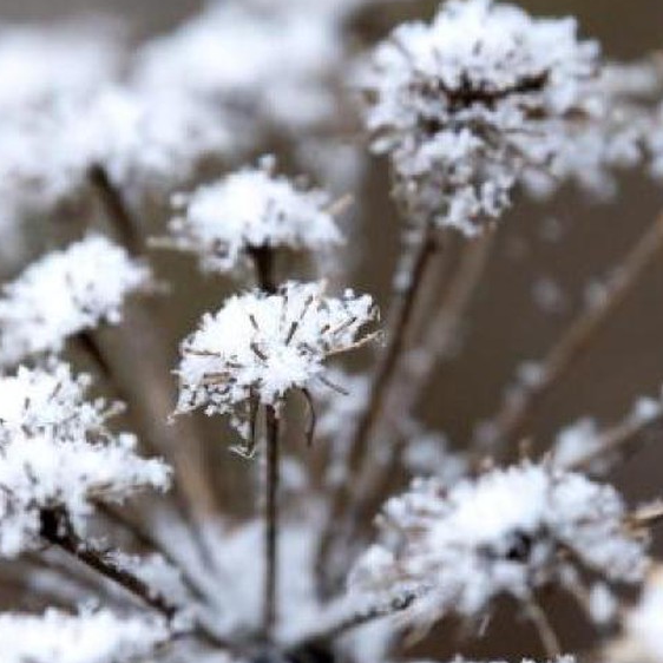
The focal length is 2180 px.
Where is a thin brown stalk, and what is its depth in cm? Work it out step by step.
Pixel: (376, 395)
Endpoints: (320, 579), (426, 229)
Apparent size = √((426 - 320)² + (579 - 229)²) = 366 px
True size ≈ 2.2 cm
Depth = focal length × true size / apparent size = 2180 × 2.2 / 366 = 13.1 cm
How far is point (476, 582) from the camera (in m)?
0.101
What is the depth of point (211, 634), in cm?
12.7
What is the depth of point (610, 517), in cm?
10.2
